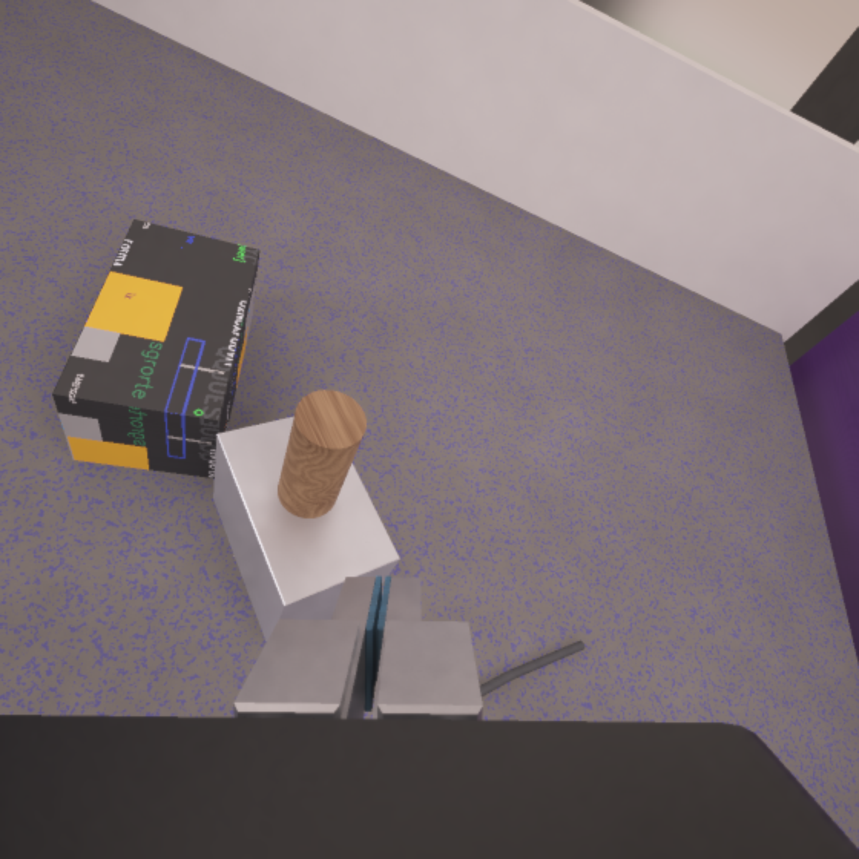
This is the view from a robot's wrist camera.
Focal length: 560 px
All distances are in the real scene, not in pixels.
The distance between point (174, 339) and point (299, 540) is 15.0 centimeters.
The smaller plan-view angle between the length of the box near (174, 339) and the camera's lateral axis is 88 deg.
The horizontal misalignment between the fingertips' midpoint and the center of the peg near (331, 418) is 9.6 centimeters.
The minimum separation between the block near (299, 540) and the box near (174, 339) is 1.3 centimeters.
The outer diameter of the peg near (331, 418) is 3.2 centimeters.
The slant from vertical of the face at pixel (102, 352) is 90 deg.
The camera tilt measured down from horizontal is 50 deg.
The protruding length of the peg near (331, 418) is 6.8 centimeters.
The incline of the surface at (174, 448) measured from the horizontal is 90 deg.
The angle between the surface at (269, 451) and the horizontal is 0 deg.
